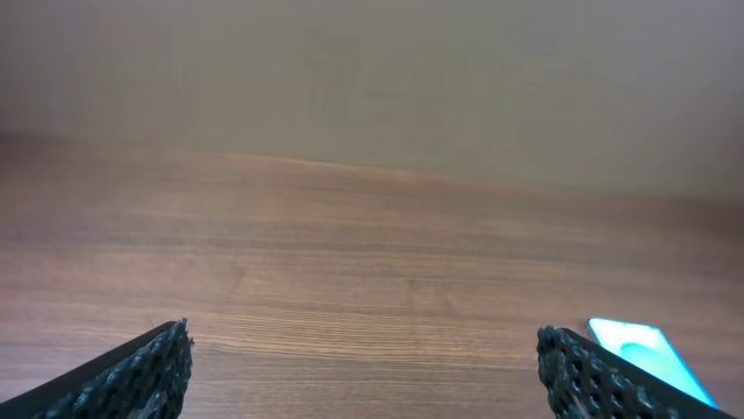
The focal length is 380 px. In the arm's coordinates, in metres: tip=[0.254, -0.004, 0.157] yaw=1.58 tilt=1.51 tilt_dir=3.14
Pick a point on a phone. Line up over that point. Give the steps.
Phone: pixel (636, 342)
Going straight down, the gripper lands: below the image
Error right in the image ≈ 0.262 m
Error up in the image ≈ 0.171 m
Image right, in the arm's axes = (cos(yaw), sin(yaw)) = (cos(1.58), sin(1.58)) = (-0.009, 1.000)
Image up, in the arm's axes = (-sin(yaw), cos(yaw)) = (-1.000, -0.009)
Move = error right × image right + error up × image up = 0.262 × (-0.009, 1.000) + 0.171 × (-1.000, -0.009) = (-0.173, 0.260) m
Goal = tip + move = (0.254, -0.004) + (-0.173, 0.260) = (0.081, 0.256) m
Distance to move = √((-0.173)² + 0.260²) = 0.312 m
Lined up before the move (within 0.02 m)? 0.312 ≥ 0.02, so no
